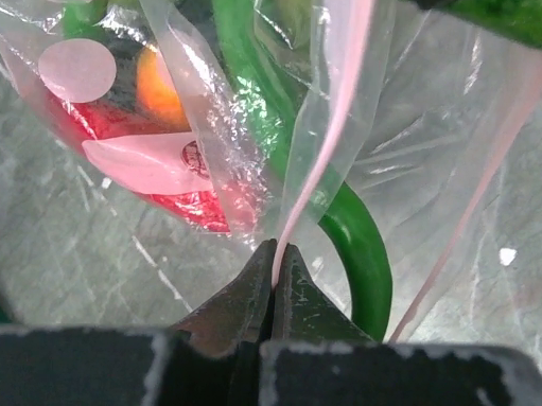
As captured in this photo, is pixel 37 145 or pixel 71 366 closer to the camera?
pixel 71 366

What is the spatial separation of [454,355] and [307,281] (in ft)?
0.25

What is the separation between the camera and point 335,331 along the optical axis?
79mm

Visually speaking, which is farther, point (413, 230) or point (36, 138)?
point (36, 138)

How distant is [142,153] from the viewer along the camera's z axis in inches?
6.68

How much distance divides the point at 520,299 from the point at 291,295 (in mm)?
205

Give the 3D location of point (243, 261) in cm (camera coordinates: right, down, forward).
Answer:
(-1.6, 3.6, 28.2)

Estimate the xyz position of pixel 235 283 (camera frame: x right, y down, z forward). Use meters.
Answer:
(-0.008, 0.019, 0.106)

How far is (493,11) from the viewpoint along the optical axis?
0.11 m

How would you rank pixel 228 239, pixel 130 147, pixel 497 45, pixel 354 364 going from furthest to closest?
1. pixel 228 239
2. pixel 497 45
3. pixel 130 147
4. pixel 354 364

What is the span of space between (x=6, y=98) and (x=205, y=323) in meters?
0.29

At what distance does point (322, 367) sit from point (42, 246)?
1.054 feet

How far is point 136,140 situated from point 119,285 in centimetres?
16.1

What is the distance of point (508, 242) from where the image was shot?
0.24 metres

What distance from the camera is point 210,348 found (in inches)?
2.76

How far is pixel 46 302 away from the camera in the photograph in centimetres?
31.8

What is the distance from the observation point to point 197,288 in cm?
29.1

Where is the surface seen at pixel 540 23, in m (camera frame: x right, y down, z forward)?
(0.064, -0.043, 0.104)

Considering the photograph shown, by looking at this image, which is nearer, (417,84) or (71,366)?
(71,366)

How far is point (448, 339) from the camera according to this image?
10.16 inches

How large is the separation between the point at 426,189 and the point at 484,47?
0.268ft

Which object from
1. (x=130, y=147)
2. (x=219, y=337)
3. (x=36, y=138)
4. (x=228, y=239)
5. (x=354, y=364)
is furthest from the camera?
(x=36, y=138)

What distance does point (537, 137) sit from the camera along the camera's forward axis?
23.5cm
